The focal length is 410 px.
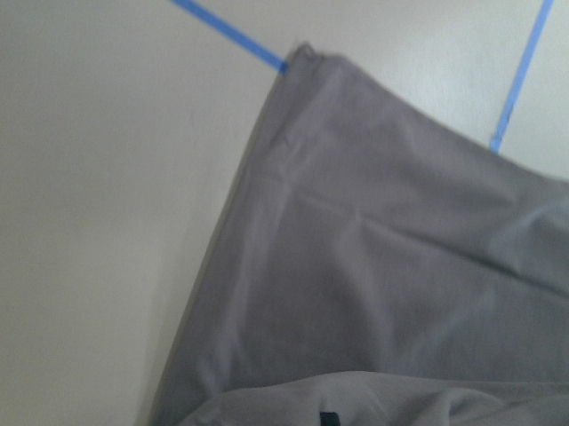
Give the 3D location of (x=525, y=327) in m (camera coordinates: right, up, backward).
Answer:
(0.202, -0.095, -0.347)

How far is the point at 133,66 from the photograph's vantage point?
290 mm

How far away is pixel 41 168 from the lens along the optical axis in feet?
0.873

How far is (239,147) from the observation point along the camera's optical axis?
11.92 inches

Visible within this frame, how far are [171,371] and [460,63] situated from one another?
342 millimetres

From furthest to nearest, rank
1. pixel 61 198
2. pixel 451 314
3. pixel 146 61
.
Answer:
pixel 451 314 → pixel 146 61 → pixel 61 198

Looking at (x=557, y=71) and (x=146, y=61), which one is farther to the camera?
(x=557, y=71)

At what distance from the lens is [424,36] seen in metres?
0.357

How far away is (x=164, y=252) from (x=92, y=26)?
0.544 feet

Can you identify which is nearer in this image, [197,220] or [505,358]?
[197,220]

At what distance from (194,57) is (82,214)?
0.137 m

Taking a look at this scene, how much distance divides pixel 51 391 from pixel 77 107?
0.597ft

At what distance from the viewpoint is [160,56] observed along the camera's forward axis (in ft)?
0.972

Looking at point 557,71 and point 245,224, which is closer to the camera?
point 245,224

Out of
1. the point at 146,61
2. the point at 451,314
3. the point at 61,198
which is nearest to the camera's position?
the point at 61,198

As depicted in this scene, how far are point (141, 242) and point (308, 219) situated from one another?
0.118 m

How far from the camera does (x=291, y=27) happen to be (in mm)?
325

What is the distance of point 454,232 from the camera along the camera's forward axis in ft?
1.115

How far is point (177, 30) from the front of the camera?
30.2cm

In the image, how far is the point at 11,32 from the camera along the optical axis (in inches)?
10.67

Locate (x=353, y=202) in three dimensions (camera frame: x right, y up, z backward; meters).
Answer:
(0.053, 0.010, -0.320)

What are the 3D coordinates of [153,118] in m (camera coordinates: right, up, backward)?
(-0.092, 0.068, -0.290)

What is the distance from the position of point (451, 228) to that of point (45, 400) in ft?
1.026
